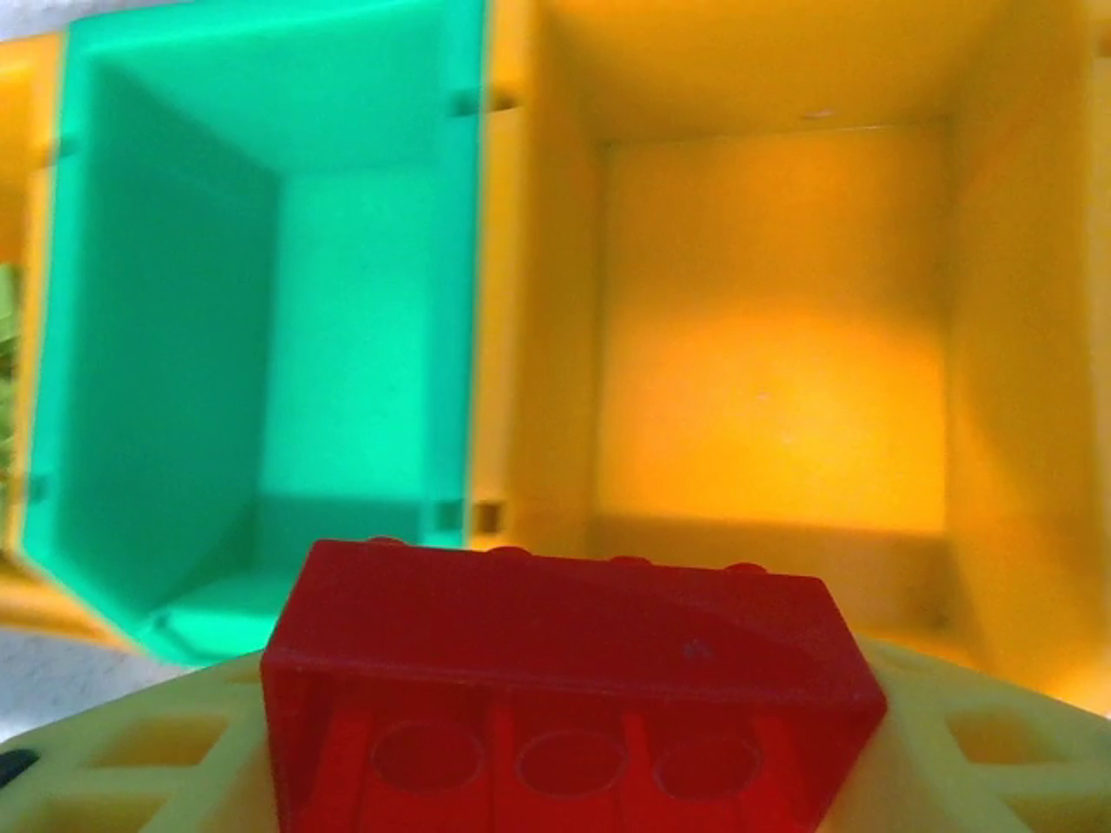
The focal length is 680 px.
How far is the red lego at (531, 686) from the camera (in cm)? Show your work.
Physical span ≈ 5.9 cm
Edge pixels: (264, 686), (879, 686)
Span in pixels = 879 - 264 = 615 px
Depth = focal length · physical span / span in pixels = 680 · 5.9 / 615 = 6.5 cm
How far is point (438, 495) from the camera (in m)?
0.141
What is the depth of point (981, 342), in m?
0.166
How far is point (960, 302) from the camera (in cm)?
18.0
